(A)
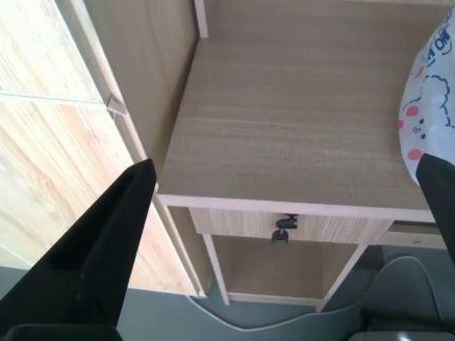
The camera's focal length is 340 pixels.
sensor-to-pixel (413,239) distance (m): 0.512
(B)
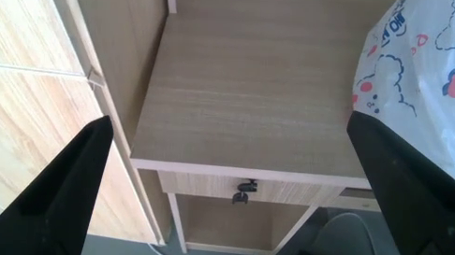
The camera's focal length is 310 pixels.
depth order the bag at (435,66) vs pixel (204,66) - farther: pixel (204,66)
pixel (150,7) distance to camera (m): 0.519
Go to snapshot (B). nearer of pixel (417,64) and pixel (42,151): pixel (417,64)
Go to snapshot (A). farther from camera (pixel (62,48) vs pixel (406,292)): pixel (406,292)
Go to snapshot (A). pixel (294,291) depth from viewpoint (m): 0.933
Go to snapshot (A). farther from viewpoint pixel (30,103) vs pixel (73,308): pixel (30,103)
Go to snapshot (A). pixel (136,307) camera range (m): 1.048
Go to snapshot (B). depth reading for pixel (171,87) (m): 0.495
